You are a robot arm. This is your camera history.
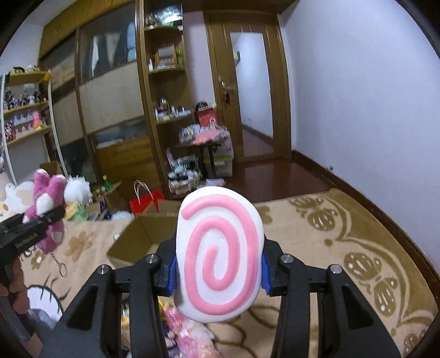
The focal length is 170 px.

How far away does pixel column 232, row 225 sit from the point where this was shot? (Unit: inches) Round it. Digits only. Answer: 3
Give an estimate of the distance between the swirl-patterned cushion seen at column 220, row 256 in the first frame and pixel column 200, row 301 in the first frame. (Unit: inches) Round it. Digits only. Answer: 1
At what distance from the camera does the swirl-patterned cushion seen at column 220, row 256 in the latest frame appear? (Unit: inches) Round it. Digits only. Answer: 3
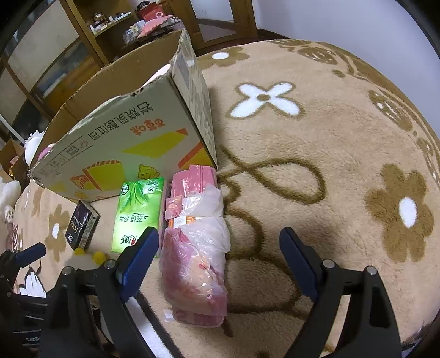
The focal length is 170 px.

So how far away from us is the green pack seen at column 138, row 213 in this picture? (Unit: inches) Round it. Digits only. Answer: 5
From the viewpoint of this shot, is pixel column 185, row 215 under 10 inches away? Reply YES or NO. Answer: YES
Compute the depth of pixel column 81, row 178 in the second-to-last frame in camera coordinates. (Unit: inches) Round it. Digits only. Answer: 35
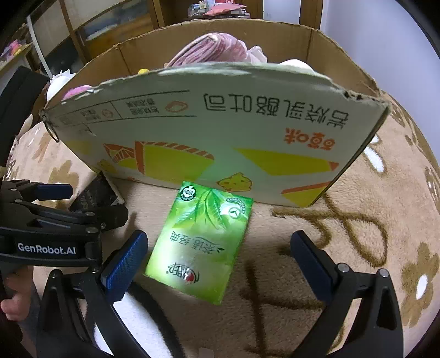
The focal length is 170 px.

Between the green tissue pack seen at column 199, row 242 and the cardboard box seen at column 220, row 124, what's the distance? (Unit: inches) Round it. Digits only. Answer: 3
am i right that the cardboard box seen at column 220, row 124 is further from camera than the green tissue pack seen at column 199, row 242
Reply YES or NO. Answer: NO
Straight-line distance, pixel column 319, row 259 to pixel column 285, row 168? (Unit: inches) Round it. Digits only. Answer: 2
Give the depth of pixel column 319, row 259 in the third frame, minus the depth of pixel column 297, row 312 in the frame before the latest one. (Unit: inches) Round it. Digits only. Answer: -1
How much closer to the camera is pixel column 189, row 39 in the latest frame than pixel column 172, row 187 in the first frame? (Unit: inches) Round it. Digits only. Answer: 48
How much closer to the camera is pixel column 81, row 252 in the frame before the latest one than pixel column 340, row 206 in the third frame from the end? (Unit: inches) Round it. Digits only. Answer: 12
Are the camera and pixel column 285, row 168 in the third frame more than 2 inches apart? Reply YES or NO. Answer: YES
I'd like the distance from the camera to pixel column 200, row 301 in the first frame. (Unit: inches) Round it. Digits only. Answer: 3
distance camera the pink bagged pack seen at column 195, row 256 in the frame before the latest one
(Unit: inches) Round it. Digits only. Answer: 4
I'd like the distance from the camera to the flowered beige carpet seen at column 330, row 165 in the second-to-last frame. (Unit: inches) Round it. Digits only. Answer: 5
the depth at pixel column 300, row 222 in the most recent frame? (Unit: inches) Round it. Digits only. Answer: 5
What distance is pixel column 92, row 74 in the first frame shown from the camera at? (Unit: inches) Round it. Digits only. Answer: 38
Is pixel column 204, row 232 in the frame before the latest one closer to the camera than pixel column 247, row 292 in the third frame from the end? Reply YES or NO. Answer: NO
